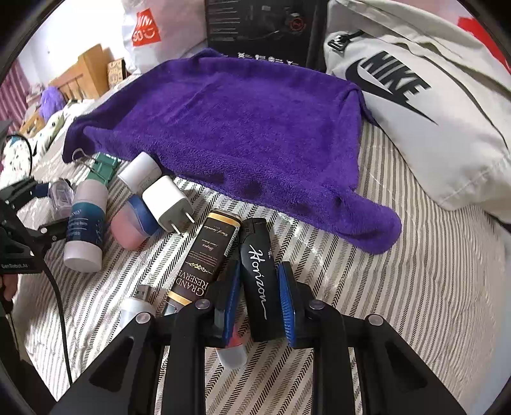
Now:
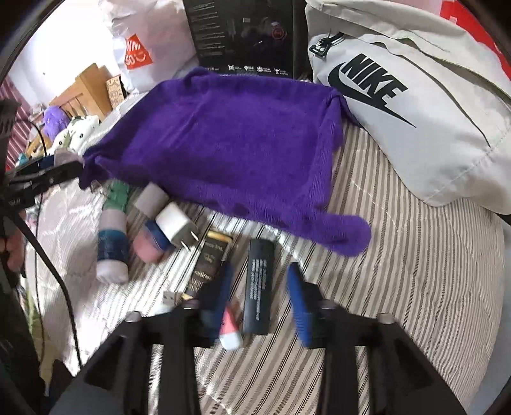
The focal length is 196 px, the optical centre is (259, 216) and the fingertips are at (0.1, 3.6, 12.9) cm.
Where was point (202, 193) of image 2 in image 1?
[206, 165]
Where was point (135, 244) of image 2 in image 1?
[114, 224]
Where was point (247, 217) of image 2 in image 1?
[258, 201]
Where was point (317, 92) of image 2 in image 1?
[333, 84]
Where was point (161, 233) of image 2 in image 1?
[148, 213]
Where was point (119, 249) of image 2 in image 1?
[94, 229]
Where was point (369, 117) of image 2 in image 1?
[387, 114]
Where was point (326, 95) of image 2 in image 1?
[343, 88]
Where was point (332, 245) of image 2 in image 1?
[360, 239]
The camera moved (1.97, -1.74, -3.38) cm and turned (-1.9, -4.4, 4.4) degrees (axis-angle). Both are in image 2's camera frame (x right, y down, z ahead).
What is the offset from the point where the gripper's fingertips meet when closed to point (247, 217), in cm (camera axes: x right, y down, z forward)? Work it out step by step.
Same point in image 1: (258, 201)
Lens distortion: small
With the camera's turn undone = (258, 201) rotated by (1.9, 4.4, -4.4) degrees = (272, 194)
Parallax in x = 272 − 247 = 25 px
Pixels from centre = 272 − 259 = 13 px
Depth = (focal length × move right − pixels from centre × move ahead) / parallax = (196 × 1.97 − 13 × (-3.38)) / 25 = (386.12 − (-43.94)) / 25 = 430.06 / 25 = 17.2 cm
Right of the camera = (x − centre x) × depth / focal length = (247 − 259) × 17.2 / 196 = -1.1 cm
Down from the camera = (y − centre y) × depth / focal length = (217 − 216) × 17.2 / 196 = 0.1 cm
From the fingertips = (right, down, depth) − fingertips = (-1.1, 0.1, 17.2) − (0.1, 3.6, 12.9) = (-1.2, -3.5, 4.3) cm
Would closing now pinch that exact spot? no
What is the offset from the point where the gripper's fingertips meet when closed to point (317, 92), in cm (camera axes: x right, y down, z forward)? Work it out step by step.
Same point in image 1: (333, 84)
Lens distortion: too large to triangulate
Depth ≈ 22.1 cm
Right of the camera ≈ 7.9 cm
Down from the camera ≈ -17.0 cm
From the fingertips = (right, down, depth) − fingertips = (7.9, -17.0, 22.1) − (0.1, 3.6, 12.9) = (7.8, -20.6, 9.2) cm
Would closing now pinch that exact spot? no
